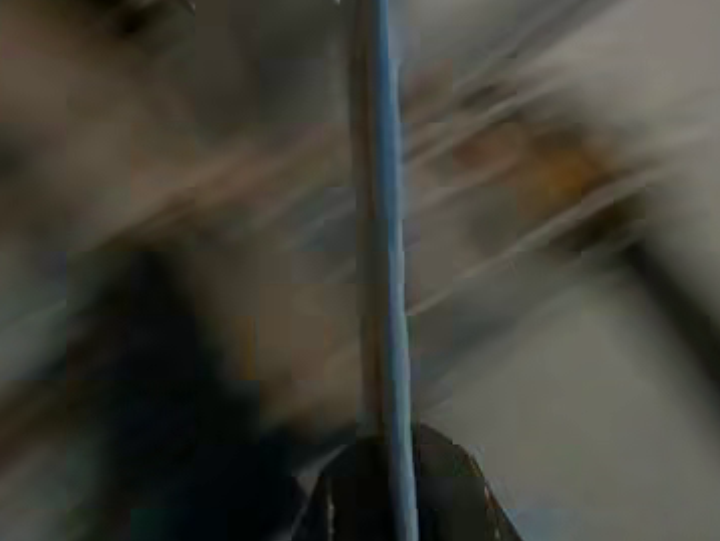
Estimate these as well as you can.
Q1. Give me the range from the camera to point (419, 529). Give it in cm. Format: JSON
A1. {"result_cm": 7.9}

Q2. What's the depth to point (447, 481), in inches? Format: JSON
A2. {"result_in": 3.3}

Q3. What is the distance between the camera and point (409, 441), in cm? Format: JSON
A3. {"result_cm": 8.2}

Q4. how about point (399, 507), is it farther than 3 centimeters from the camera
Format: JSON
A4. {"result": true}

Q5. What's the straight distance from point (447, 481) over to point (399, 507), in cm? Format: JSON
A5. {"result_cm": 0.7}

